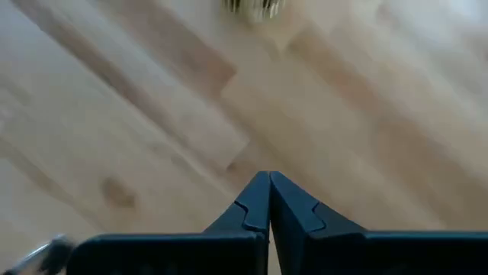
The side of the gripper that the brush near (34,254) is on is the left.
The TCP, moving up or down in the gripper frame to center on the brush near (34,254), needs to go 9.8 cm down.
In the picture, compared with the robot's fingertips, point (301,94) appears higher.
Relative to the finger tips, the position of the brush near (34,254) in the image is lower.
